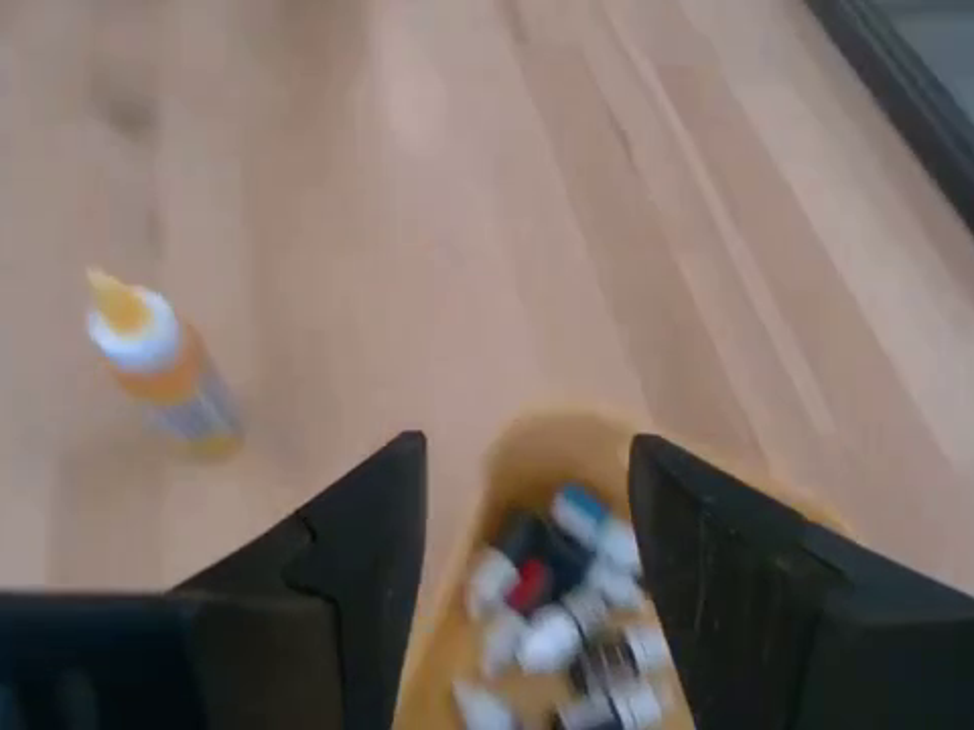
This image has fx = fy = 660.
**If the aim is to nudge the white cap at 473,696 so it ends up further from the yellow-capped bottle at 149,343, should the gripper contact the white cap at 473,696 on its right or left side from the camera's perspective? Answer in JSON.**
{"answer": "left"}

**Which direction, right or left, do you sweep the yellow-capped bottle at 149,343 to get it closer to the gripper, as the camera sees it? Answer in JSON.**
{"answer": "right"}

